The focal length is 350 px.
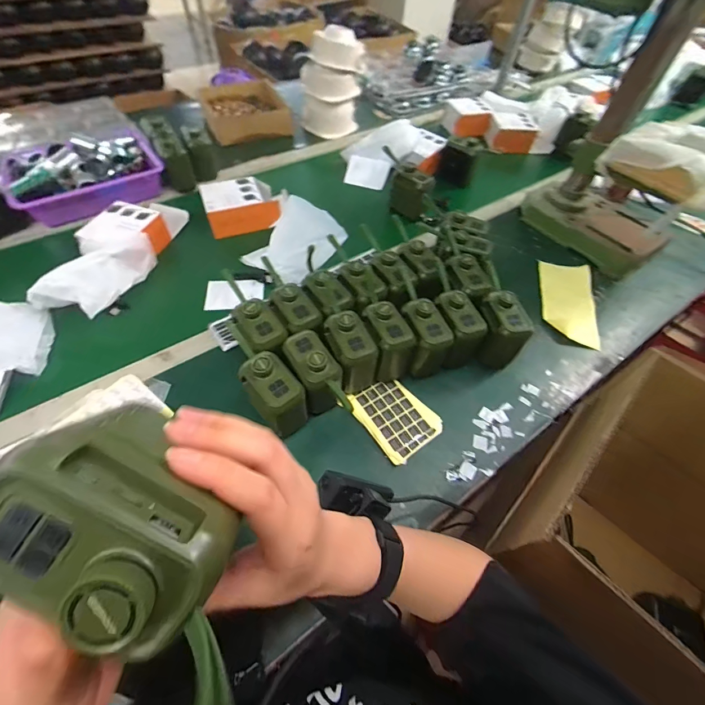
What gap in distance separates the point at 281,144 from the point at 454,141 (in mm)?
471

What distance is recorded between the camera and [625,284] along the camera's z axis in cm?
69.6

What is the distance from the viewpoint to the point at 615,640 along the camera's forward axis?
0.381m

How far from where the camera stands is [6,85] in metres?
1.695

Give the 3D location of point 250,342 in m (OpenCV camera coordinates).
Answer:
(-0.137, -0.014, 0.472)

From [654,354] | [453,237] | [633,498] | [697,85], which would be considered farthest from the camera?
[697,85]

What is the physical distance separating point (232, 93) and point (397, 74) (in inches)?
21.82

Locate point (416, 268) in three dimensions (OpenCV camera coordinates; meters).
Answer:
(0.104, -0.136, 0.573)

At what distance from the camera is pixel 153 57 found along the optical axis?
1.904m

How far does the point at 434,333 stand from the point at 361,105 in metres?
1.031

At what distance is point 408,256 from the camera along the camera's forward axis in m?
0.585

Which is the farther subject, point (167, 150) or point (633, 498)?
point (633, 498)

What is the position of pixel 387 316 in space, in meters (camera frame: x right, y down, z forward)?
(0.049, -0.051, 0.498)

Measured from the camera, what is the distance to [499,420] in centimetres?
51.6

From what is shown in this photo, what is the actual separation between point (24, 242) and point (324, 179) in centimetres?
68.1

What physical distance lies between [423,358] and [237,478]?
389mm

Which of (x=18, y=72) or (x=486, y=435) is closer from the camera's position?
(x=486, y=435)

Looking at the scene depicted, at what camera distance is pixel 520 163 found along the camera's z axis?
3.331 feet

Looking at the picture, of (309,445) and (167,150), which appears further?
(167,150)

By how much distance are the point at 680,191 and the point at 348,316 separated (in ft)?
1.854

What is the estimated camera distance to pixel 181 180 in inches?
31.21

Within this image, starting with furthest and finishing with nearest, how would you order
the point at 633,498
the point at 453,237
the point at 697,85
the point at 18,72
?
the point at 18,72 > the point at 697,85 > the point at 633,498 > the point at 453,237

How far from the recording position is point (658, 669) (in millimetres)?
333
